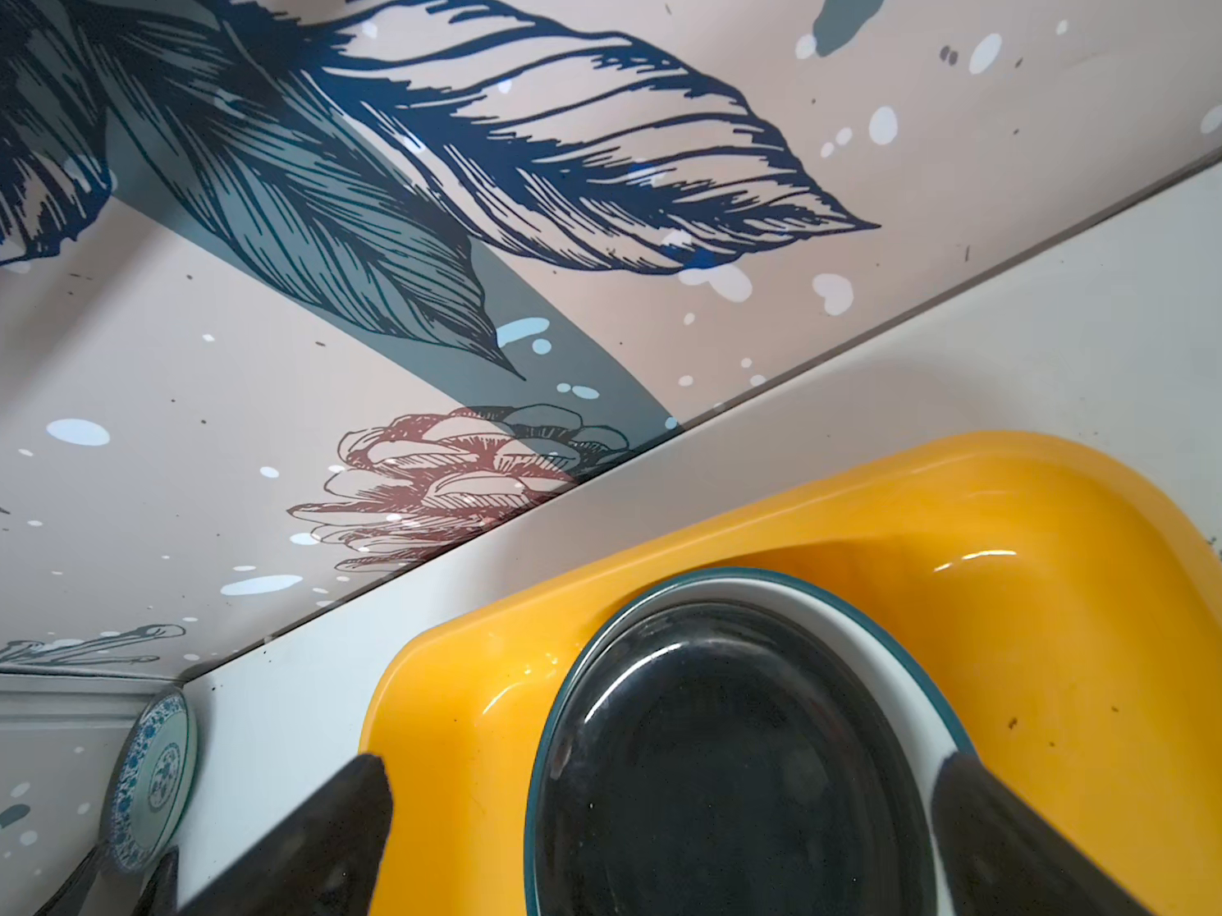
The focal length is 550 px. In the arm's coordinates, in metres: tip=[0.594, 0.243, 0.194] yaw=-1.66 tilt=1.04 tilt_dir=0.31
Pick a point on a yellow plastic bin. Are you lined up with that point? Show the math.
Yellow plastic bin: pixel (1071, 578)
Going straight down, the gripper lands at: (855, 764)
Offset right in the picture ≈ 0.076 m
Offset up in the picture ≈ 0.057 m
Picture right, in the arm's axes = (cos(yaw), sin(yaw)) = (cos(-1.66), sin(-1.66)) = (-0.089, -0.996)
Picture up, in the arm's axes = (-sin(yaw), cos(yaw)) = (0.996, -0.089)
Move = offset right × picture right + offset up × picture up = 0.076 × (-0.089, -0.996) + 0.057 × (0.996, -0.089) = (0.050, -0.081) m
Target = tip + move = (0.594, 0.243) + (0.050, -0.081) = (0.644, 0.162) m
Distance to move = √(0.050² + (-0.081)²) = 0.095 m
Lined up (within 0.02 m)? 0.095 ≥ 0.02, so no
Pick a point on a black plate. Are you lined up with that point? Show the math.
Black plate: pixel (730, 791)
Going straight down, the gripper lands at: (855, 764)
Offset right in the picture ≈ -0.050 m
Offset up in the picture ≈ -0.010 m
Picture right, in the arm's axes = (cos(yaw), sin(yaw)) = (cos(-1.66), sin(-1.66)) = (-0.089, -0.996)
Picture up, in the arm's axes = (-sin(yaw), cos(yaw)) = (0.996, -0.089)
Move = offset right × picture right + offset up × picture up = -0.050 × (-0.089, -0.996) + (-0.010) × (0.996, -0.089) = (-0.006, 0.051) m
Target = tip + move = (0.594, 0.243) + (-0.006, 0.051) = (0.588, 0.294) m
Distance to move = √((-0.006)² + 0.051²) = 0.051 m
Lined up (within 0.02 m)? 0.051 ≥ 0.02, so no
